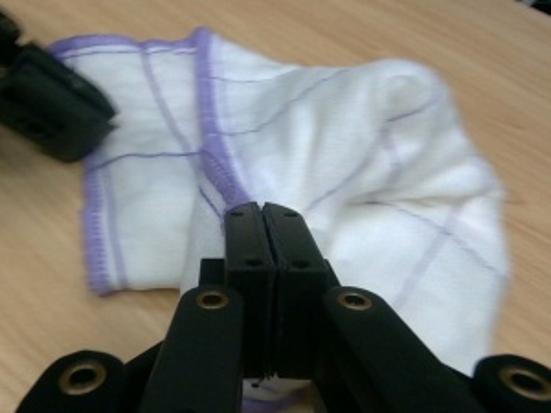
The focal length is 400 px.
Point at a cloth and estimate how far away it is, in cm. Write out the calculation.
Position in the image: (338, 142)
Edges: (103, 145), (501, 230)
Apparent size = √((501 − 103)² + (230 − 145)²) = 407 px
Real size ≈ 14.8 cm
Depth = focal length × real size / apparent size = 400 × 14.8 / 407 = 14.5 cm
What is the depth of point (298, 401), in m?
0.105
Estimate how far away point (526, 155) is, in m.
0.218
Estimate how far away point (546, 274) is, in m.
0.170
